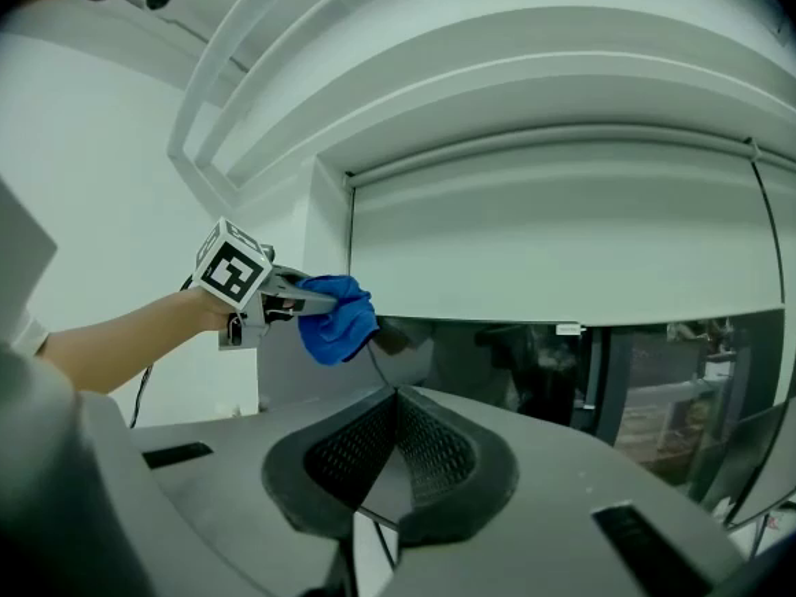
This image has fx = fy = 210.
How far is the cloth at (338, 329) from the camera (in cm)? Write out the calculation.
True size ~ 13.0 cm
Opposite edges: (324, 277), (348, 361)
Size in the image = sqrt((348 - 324)**2 + (361 - 277)**2) = 87 px
Depth = focal length * true size / size in the image = 210 * 13.0 / 87 = 31.4 cm
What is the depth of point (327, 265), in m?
0.760
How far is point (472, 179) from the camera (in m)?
0.622
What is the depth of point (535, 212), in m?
0.522
